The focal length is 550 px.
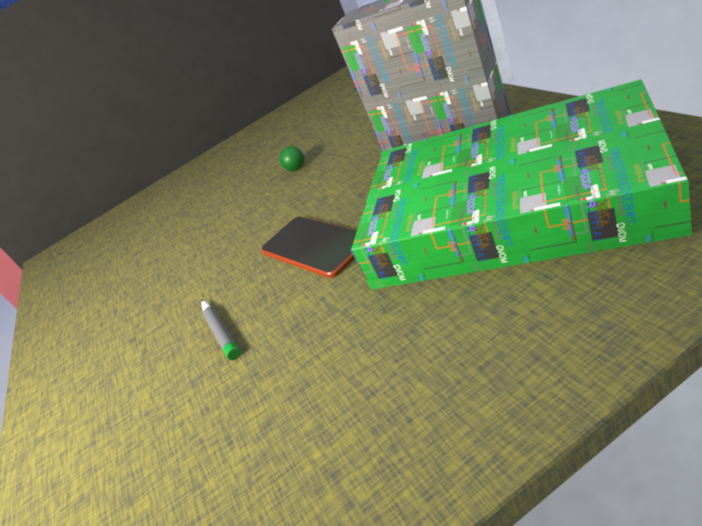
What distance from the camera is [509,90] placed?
801 millimetres

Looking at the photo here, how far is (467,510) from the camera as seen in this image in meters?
0.358

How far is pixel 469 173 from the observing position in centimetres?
56.4

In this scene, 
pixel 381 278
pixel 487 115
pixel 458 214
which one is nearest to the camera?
pixel 458 214

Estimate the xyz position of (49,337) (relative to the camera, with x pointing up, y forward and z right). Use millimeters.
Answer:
(-107, 789, -431)

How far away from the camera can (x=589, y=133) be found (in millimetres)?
531

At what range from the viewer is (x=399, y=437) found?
0.422 m

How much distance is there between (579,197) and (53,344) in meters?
0.698

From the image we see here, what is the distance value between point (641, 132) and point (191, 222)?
66.2 centimetres

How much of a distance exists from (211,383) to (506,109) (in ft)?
1.560

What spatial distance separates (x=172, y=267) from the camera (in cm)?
80.2

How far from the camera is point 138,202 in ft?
3.558

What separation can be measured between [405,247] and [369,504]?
0.235m

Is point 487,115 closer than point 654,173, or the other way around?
point 654,173

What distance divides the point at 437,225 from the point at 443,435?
195 mm

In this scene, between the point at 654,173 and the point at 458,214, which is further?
the point at 458,214

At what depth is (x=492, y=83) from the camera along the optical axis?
25.23 inches

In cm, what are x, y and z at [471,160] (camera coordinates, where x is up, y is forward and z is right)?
(10.8, 58.0, 12.7)

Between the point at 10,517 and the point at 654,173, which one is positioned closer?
the point at 654,173

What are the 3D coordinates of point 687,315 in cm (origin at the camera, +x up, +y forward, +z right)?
(-3.8, 40.3, 24.6)

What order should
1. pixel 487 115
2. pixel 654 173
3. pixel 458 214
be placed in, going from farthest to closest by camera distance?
pixel 487 115, pixel 458 214, pixel 654 173

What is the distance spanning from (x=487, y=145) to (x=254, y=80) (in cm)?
70.4

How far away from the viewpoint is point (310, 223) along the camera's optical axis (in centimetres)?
72.0
